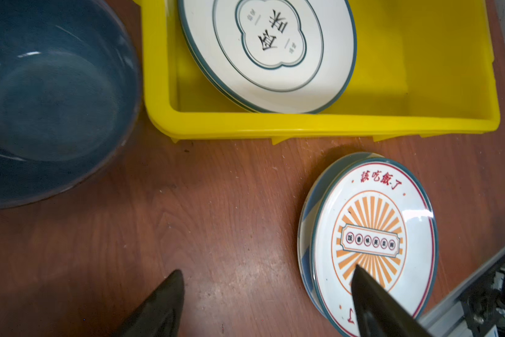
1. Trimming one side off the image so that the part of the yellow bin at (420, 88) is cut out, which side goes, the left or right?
Right.
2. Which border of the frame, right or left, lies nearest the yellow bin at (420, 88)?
Right.
